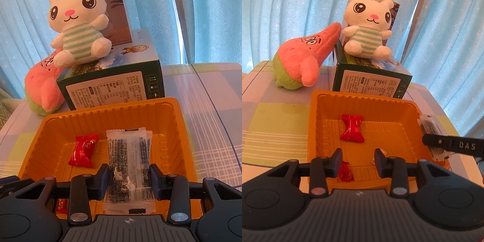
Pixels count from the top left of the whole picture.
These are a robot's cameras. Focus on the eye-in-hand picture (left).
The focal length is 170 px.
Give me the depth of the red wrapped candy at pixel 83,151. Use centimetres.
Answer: Around 29.6 centimetres.
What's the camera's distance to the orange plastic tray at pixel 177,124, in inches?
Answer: About 9.4 inches from the camera.
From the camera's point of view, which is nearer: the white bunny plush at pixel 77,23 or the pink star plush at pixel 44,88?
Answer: That would be the white bunny plush.
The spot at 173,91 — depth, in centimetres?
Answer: Maybe 41.1 centimetres.
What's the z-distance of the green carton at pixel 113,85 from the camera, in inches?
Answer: Maybe 12.4 inches.
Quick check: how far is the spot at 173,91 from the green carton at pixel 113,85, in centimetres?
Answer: Approximately 17.3 centimetres.
